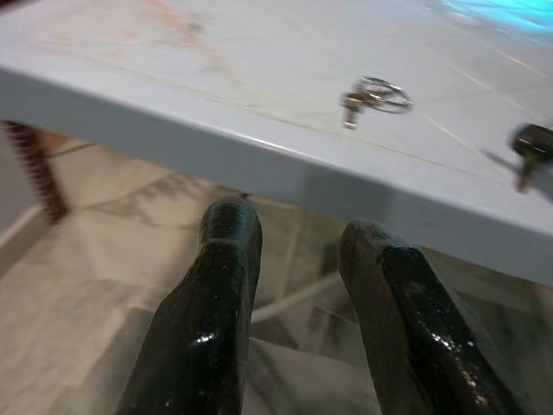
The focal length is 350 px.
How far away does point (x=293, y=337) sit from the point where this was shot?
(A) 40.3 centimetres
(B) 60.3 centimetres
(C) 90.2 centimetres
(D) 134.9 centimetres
C
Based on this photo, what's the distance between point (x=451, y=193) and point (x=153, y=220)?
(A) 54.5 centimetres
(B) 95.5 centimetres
B
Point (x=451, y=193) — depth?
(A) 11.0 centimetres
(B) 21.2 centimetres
B
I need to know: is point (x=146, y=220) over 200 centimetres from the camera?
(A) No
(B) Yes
A
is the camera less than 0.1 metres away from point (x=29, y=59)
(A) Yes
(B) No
B
